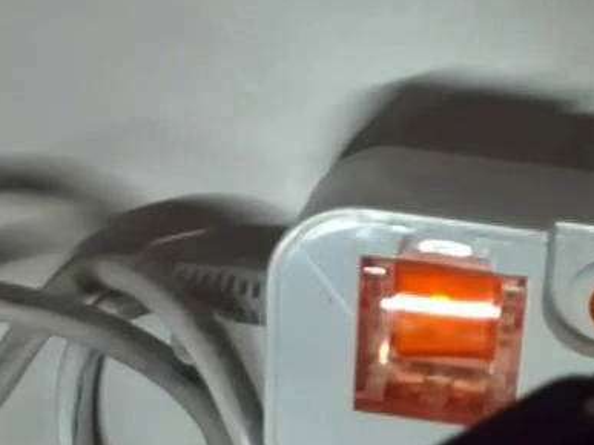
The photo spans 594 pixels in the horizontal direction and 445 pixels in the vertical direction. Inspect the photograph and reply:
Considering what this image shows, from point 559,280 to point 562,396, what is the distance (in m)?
0.099

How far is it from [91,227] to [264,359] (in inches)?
2.61

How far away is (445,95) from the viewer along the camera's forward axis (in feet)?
0.797

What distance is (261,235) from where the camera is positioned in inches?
10.52

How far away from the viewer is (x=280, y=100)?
254mm

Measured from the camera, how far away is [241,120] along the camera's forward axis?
0.851 feet

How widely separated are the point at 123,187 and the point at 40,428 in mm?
75

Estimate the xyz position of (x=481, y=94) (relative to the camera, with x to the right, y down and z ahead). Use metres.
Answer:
(0.039, -0.028, 0.240)

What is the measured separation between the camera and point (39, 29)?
264 mm

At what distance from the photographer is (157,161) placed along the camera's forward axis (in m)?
0.269

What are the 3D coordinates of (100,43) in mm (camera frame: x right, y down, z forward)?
(-41, -39, 261)

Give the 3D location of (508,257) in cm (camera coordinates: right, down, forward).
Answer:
(4.0, 0.7, 21.2)

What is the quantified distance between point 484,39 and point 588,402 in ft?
0.435

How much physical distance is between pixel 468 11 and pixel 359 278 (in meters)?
0.061

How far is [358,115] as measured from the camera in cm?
25.1

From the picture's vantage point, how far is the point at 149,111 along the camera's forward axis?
0.265 metres

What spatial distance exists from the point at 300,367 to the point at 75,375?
7.8 centimetres

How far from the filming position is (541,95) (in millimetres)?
236
